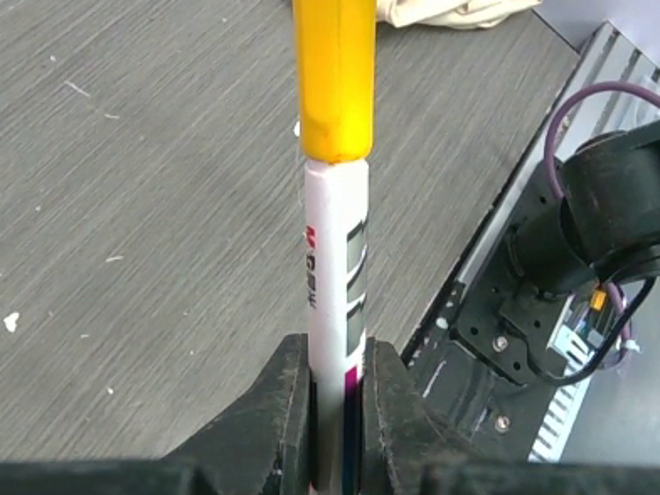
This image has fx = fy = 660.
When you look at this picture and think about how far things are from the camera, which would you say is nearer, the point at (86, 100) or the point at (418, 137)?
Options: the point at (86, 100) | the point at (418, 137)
the point at (86, 100)
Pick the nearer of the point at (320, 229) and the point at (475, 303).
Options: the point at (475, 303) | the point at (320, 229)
the point at (320, 229)
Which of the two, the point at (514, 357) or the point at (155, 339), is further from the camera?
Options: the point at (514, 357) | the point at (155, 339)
the point at (514, 357)
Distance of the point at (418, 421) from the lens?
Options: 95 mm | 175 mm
95 mm
